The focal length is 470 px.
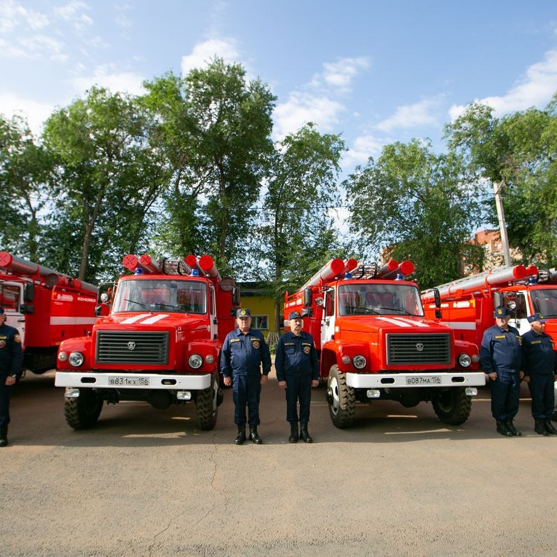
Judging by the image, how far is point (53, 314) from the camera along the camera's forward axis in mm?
10797

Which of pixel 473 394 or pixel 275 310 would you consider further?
pixel 275 310

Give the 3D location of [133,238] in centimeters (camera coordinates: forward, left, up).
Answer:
(2569, 789, 216)

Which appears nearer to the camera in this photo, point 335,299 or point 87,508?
point 87,508

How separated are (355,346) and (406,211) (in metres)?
20.7

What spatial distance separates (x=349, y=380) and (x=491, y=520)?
2867 mm

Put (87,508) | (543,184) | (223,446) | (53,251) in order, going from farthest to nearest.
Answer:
1. (53,251)
2. (543,184)
3. (223,446)
4. (87,508)

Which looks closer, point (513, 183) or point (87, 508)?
point (87, 508)

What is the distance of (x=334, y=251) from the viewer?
77.8 ft

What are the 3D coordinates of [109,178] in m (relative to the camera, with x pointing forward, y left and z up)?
(26.11, 9.32, 5.50)

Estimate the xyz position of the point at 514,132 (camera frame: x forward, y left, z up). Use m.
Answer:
(23.70, -11.84, 7.30)

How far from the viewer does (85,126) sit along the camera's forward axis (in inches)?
1000

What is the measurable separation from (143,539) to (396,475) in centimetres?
269

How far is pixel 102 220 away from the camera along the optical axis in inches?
1058

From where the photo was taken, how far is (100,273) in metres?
26.5

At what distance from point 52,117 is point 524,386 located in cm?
2616

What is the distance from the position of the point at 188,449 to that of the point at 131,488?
4.64ft

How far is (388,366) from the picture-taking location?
261 inches

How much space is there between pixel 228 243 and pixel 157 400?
20.4m

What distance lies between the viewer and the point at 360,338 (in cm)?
725

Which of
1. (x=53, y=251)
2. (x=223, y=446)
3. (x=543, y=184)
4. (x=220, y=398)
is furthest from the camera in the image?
(x=53, y=251)

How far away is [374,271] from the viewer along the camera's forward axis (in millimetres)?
9562

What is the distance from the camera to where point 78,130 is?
2512 cm
